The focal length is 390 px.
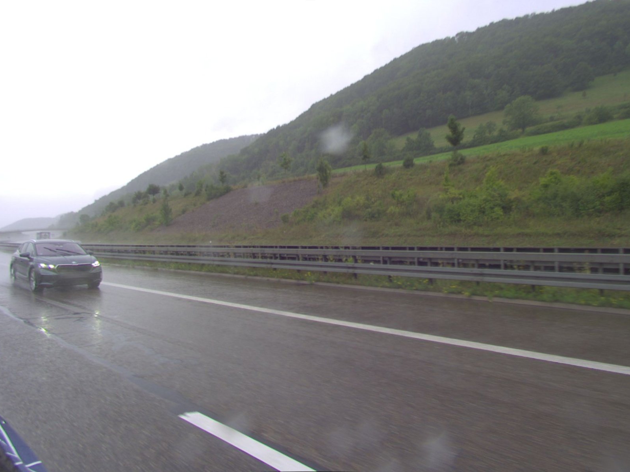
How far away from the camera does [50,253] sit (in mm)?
14016

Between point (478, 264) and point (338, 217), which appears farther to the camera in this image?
point (338, 217)

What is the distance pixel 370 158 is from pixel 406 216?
23.9 m

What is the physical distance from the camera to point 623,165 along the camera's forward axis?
30236 mm

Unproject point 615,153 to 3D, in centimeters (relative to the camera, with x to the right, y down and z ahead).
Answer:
(2792, -746, 3670)

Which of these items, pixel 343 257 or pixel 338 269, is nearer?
pixel 338 269

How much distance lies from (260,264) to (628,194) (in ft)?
91.4

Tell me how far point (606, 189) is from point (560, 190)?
9.69ft

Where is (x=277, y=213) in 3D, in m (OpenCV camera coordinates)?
(-5.84, -3.47, 61.77)

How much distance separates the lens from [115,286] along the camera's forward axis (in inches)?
548

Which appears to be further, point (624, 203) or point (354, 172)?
point (354, 172)

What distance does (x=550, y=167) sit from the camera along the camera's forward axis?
39.1 metres

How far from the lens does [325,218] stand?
47.6m

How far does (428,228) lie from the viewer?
1434 inches

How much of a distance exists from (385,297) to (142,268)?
1612 centimetres

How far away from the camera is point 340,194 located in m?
57.2

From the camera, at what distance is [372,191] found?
2071 inches

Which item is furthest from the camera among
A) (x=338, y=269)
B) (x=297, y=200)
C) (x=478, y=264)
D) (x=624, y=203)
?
(x=297, y=200)

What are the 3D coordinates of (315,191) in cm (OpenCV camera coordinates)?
(15, -716, 6520)

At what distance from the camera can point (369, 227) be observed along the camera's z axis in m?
41.2

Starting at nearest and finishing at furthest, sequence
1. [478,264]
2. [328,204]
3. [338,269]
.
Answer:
[478,264], [338,269], [328,204]

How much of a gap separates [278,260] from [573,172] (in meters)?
32.7

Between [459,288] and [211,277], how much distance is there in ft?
37.5
